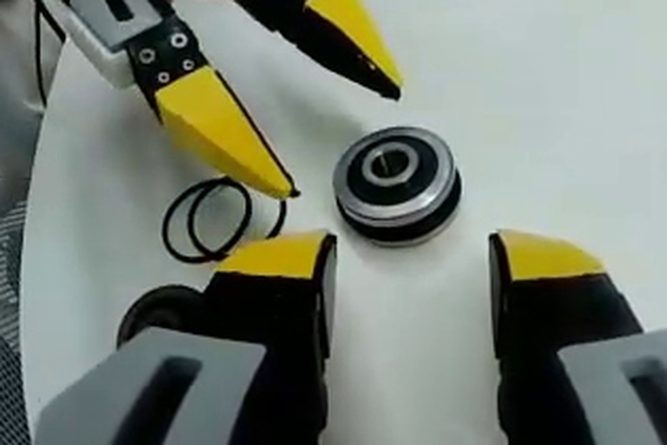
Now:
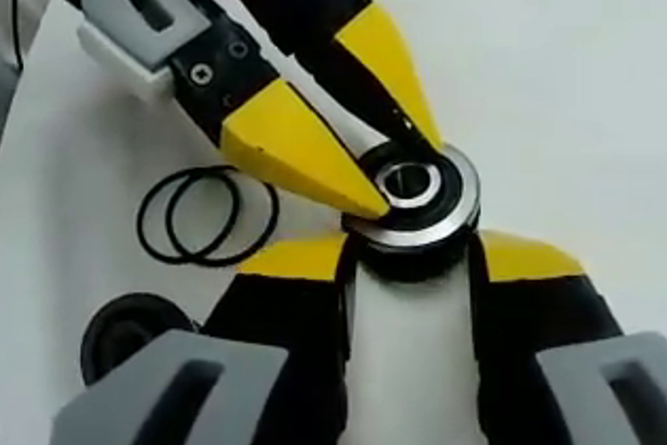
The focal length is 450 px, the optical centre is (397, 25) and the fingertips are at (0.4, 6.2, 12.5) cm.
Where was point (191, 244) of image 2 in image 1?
[211, 244]
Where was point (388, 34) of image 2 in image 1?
[351, 1]
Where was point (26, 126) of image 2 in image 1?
[53, 154]
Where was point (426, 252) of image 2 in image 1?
[408, 223]
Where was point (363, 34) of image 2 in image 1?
[328, 2]
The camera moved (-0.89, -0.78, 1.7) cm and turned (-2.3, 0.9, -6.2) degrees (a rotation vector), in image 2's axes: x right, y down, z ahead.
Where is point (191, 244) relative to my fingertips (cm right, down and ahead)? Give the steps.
In image 1: (211, 244)
Lens distortion: too large to triangulate
Depth ≈ 13.2 cm
Right of the camera ≈ -7.2 cm
Down from the camera ≈ 7.7 cm
Offset = (right, down, depth) − fingertips = (-7.2, 7.7, 13.2) − (0.4, 6.2, 12.5) = (-7.6, 1.5, 0.7) cm
If I closed now, would that point be between the fingertips? no
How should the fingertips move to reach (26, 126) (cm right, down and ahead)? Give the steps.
In image 1: (53, 154)
Lens distortion: too large to triangulate
Depth ≈ 19.1 cm
Right of the camera ≈ -21.6 cm
Down from the camera ≈ 5.9 cm
Offset = (right, down, depth) − fingertips = (-21.6, 5.9, 19.1) − (0.4, 6.2, 12.5) = (-22.0, -0.3, 6.6) cm
If I closed now, would that point be between the fingertips? no
